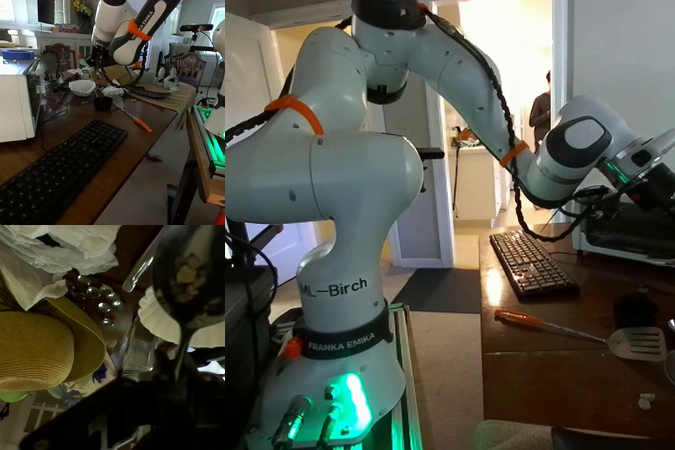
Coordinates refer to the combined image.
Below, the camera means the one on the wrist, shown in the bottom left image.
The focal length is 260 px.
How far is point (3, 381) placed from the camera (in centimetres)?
41.7

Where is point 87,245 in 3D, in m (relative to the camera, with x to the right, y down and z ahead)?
(-0.024, -0.089, 0.255)

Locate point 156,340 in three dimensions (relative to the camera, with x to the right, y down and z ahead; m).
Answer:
(0.071, 0.004, 0.425)

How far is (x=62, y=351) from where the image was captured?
426 mm

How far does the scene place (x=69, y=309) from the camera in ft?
1.254

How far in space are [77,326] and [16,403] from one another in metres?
1.844

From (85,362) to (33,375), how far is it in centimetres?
13.4

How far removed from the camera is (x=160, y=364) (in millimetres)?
145

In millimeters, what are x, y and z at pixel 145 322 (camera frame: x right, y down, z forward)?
(40, -18, 318)

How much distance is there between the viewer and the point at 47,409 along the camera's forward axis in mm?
2049

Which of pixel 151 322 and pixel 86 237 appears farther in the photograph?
pixel 151 322

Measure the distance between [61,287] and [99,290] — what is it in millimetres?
54

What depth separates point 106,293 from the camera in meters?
0.378

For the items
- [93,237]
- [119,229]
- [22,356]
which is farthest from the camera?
[22,356]

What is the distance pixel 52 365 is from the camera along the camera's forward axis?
0.409m

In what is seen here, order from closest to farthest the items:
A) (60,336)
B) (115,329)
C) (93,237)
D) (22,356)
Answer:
(93,237)
(22,356)
(60,336)
(115,329)

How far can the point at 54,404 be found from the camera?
205.1cm

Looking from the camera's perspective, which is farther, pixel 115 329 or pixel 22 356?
pixel 115 329

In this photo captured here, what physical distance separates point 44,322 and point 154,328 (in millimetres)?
180

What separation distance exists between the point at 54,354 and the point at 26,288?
0.116m

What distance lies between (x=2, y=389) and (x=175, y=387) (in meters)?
0.428

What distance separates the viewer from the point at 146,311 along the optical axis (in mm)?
304

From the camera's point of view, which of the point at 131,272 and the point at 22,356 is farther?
the point at 22,356
